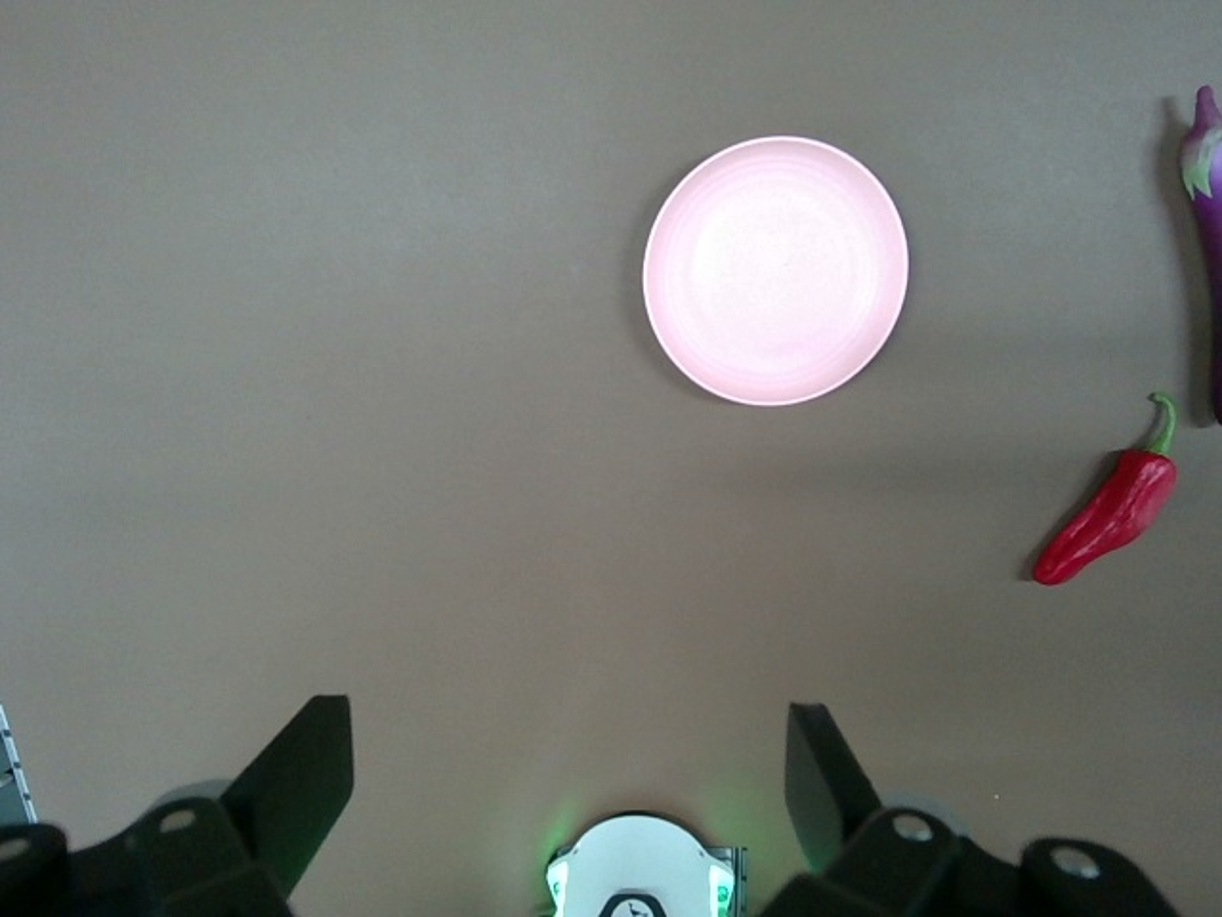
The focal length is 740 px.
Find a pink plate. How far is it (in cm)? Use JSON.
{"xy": [778, 247], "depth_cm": 57.0}
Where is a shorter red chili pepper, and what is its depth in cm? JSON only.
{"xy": [1131, 497], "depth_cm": 57.9}
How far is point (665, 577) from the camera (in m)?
0.66
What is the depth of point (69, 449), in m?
0.67
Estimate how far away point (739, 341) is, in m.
0.59
